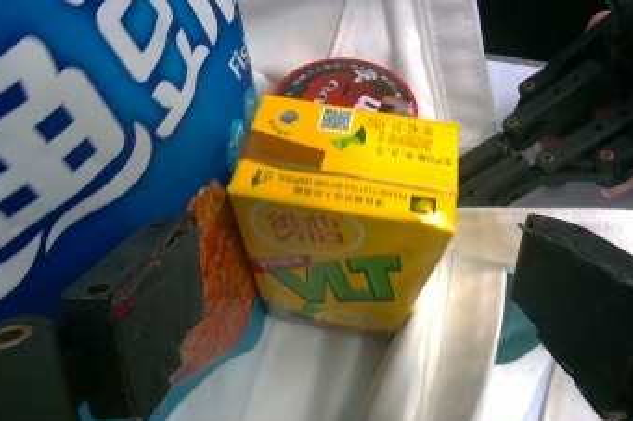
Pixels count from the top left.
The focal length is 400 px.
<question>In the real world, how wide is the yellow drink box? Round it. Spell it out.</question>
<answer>six centimetres</answer>
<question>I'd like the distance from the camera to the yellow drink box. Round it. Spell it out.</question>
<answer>eleven centimetres</answer>
